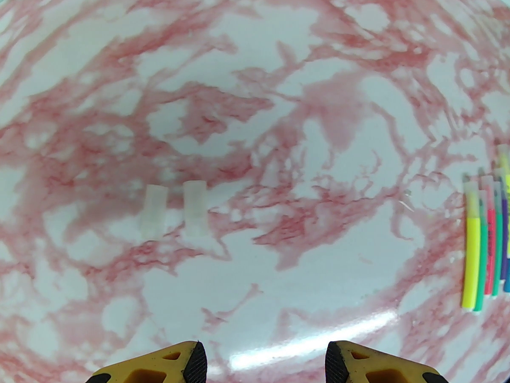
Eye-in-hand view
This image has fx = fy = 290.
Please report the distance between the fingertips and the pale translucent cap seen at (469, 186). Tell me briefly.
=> Looks like 9.9 in.
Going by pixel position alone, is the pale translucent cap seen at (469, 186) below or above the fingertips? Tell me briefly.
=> In the picture, the pale translucent cap seen at (469, 186) is above the fingertips.
